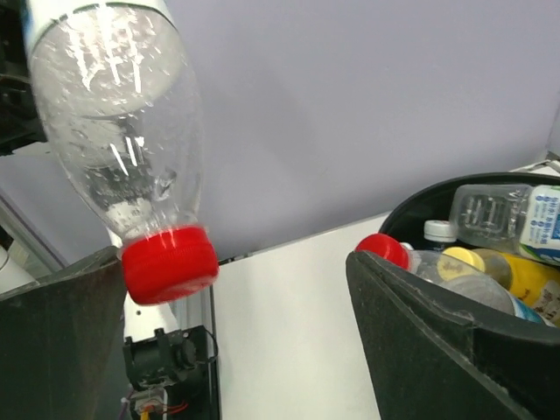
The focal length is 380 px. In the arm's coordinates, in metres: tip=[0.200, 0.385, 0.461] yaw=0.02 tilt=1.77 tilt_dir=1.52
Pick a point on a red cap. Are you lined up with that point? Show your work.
Red cap: pixel (171, 262)
Going straight down, the gripper lands at: (237, 254)
Offset right in the image ≈ -0.011 m
Offset up in the image ≈ -0.027 m
Image right, in the arm's axes = (cos(yaw), sin(yaw)) = (cos(0.02), sin(0.02)) = (1.000, 0.020)
Image up, in the arm's axes = (-sin(yaw), cos(yaw)) = (-0.020, 1.000)
Move = offset right * image right + offset up * image up = -0.011 * (1.000, 0.020) + (-0.027) * (-0.020, 1.000) = (-0.010, -0.027) m
Target = tip + move = (0.200, 0.385) + (-0.010, -0.027) = (0.190, 0.358) m
Distance to move = sqrt((-0.010)^2 + (-0.027)^2) = 0.029 m
Lined up (within 0.02 m)? 0.029 >= 0.02, so no
